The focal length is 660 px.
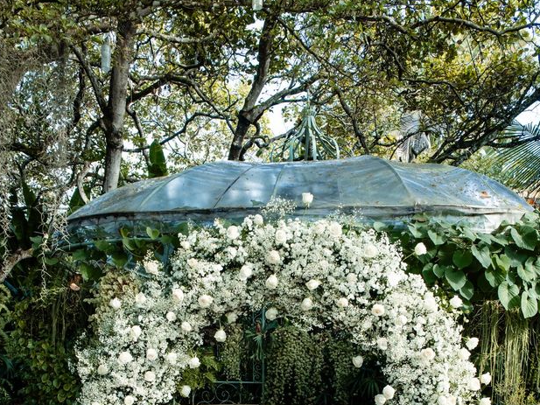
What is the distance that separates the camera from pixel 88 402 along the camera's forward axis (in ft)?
15.3

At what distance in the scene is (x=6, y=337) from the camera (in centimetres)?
649

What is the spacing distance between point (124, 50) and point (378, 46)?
4030 millimetres

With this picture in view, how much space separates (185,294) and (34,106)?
2987mm

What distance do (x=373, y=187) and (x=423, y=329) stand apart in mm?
1260

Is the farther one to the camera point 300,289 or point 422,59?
point 422,59

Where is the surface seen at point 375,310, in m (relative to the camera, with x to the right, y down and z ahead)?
(0.67, 0.69, 4.18)

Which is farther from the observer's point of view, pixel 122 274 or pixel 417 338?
pixel 122 274

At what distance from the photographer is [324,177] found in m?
5.35

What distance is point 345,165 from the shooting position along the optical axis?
5.63 m

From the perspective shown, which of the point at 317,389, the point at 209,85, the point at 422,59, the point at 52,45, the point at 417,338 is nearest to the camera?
the point at 417,338

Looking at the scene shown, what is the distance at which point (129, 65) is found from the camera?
26.6 feet

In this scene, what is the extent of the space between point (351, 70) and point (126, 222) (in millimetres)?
5623

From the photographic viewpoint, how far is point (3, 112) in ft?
19.6

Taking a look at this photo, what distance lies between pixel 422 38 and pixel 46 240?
5.97 meters

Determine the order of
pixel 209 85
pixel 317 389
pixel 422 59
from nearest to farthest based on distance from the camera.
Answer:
pixel 317 389
pixel 422 59
pixel 209 85

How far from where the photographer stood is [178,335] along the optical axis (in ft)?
15.3

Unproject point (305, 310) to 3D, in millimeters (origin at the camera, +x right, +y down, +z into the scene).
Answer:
(242, 733, 4444)

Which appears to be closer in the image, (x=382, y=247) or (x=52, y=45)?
(x=382, y=247)

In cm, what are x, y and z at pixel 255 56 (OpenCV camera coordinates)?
(-24, -248, 1116)

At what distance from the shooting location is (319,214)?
491 cm

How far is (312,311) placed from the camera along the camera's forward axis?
14.6 feet

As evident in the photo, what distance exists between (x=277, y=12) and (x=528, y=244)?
459 centimetres
